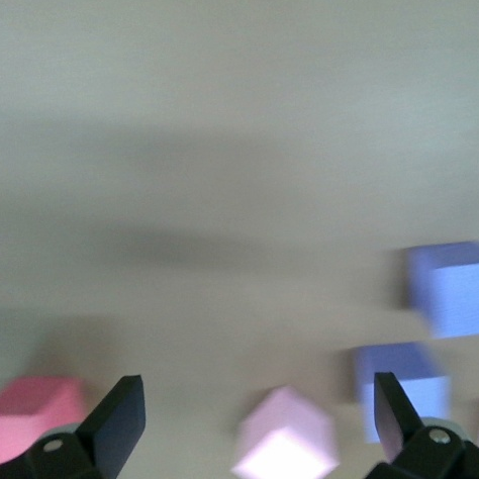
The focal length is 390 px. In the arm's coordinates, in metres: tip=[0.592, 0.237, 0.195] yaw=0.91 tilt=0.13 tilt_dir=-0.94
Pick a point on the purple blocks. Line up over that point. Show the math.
Purple blocks: pixel (465, 287)
Going straight down, the gripper lands at: (279, 250)
Gap right in the picture ~ 0.148 m
Gap up in the picture ~ -0.015 m
Picture right, in the arm's axes = (cos(yaw), sin(yaw)) = (cos(0.91), sin(0.91)) = (0.614, 0.790)
Picture up, in the arm's axes = (-sin(yaw), cos(yaw)) = (-0.790, 0.614)
Move = gap right * picture right + gap up * picture up = 0.148 * (0.614, 0.790) + (-0.015) * (-0.790, 0.614) = (0.103, 0.108) m
New position = tip + move = (0.592, 0.237) + (0.103, 0.108) = (0.695, 0.345) m
Length of the move = sqrt(0.103**2 + 0.108**2) = 0.149 m
Lined up before the move (within 0.02 m)? 0.149 >= 0.02, so no
